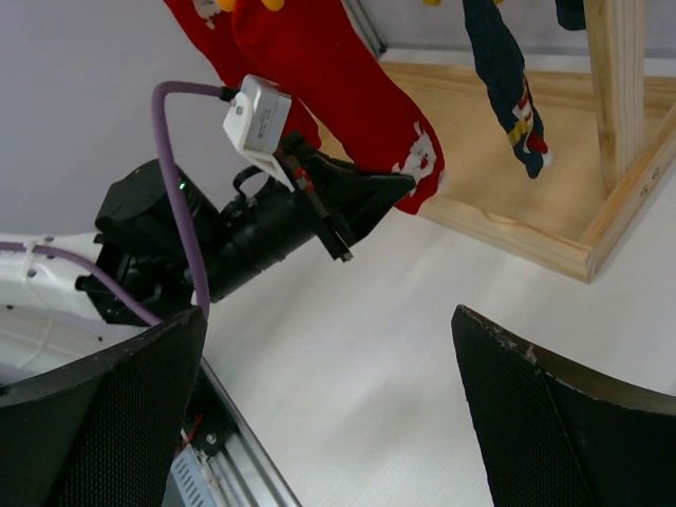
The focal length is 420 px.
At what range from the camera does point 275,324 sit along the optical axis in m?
0.637

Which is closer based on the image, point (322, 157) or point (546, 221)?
point (322, 157)

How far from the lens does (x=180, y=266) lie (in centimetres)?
31.3

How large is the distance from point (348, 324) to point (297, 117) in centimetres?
27.4

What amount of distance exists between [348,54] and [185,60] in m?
0.537

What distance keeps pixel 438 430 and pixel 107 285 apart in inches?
13.59

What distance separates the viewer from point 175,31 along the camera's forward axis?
2.270 feet

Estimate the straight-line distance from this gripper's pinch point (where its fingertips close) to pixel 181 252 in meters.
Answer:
0.185

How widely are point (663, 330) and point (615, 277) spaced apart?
6.6cm

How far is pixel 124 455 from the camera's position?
92 mm

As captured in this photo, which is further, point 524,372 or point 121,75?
point 121,75

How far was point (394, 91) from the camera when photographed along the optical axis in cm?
34.0

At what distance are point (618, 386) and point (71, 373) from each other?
0.367ft

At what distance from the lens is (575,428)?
0.246 ft

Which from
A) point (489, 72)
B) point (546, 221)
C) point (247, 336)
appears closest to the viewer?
point (489, 72)

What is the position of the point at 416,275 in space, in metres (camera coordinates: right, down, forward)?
(0.104, 0.024, 0.547)

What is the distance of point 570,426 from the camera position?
0.076 meters

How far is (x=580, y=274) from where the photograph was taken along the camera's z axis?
42.0cm

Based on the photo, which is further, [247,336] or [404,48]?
[404,48]

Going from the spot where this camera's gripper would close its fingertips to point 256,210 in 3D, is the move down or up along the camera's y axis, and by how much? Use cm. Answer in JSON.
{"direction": "up", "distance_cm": 5.6}

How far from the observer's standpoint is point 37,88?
24.14 inches

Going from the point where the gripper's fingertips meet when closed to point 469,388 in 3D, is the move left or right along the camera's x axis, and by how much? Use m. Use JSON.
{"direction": "right", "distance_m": 0.046}

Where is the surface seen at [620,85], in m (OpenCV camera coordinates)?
(0.229, -0.139, 0.331)

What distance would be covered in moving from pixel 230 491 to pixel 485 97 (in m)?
0.669

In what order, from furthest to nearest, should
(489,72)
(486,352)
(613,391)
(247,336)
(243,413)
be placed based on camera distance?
(247,336) → (243,413) → (489,72) → (486,352) → (613,391)

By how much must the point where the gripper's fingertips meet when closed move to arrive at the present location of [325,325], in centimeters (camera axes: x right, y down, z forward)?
(-1.3, 7.7, 43.4)

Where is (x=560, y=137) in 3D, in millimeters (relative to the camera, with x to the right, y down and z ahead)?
(288, -154, 531)
